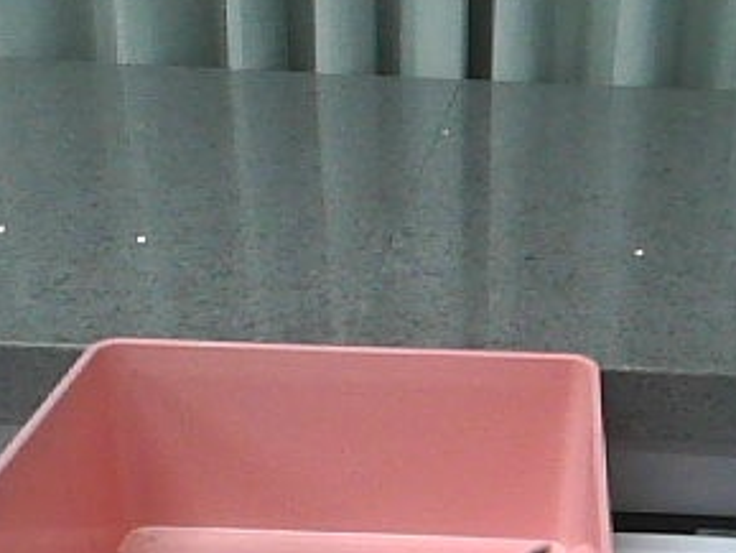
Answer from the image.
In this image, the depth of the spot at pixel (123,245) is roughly 76.4 centimetres.
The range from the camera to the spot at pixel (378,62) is 125.7 centimetres.
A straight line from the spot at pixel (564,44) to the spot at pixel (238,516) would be 72.4 centimetres long.
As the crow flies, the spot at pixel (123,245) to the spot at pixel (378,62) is 55.2 centimetres.
